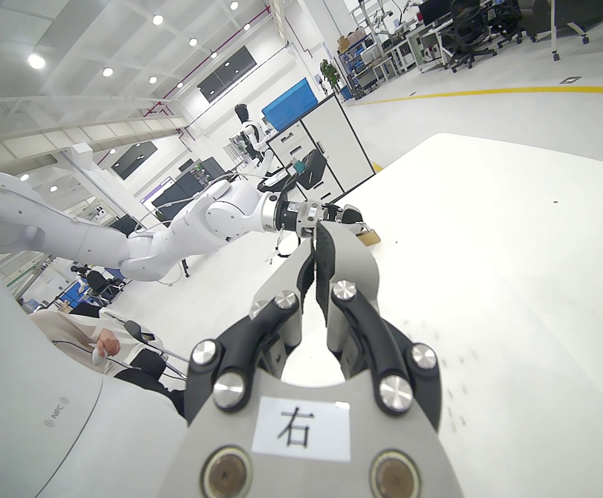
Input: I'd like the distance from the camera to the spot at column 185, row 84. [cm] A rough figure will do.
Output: It's about 610 cm away.
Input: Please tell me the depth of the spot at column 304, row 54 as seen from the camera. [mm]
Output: About 6178 mm.
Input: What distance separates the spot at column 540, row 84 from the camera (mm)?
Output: It's about 1844 mm away.
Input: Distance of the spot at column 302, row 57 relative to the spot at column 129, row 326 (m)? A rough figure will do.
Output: Around 7.48 m.
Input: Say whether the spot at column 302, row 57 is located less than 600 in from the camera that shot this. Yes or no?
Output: Yes
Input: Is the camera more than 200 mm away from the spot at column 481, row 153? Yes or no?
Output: Yes
